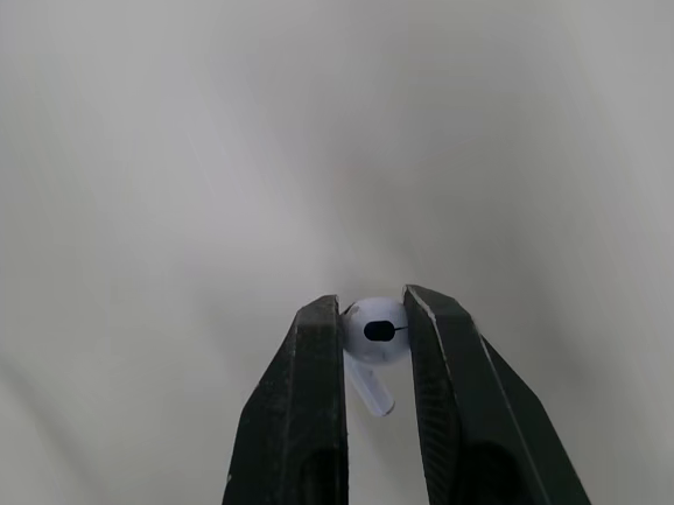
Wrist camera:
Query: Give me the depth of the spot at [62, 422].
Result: The spot at [62, 422] sits about 12.7 cm away.
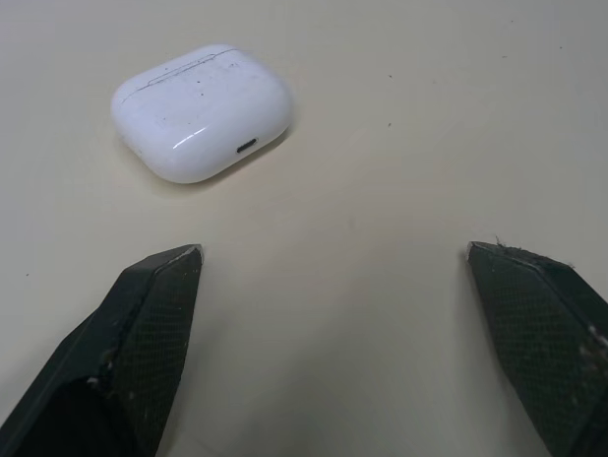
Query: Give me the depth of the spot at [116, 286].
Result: The spot at [116, 286] sits about 7.1 cm away.
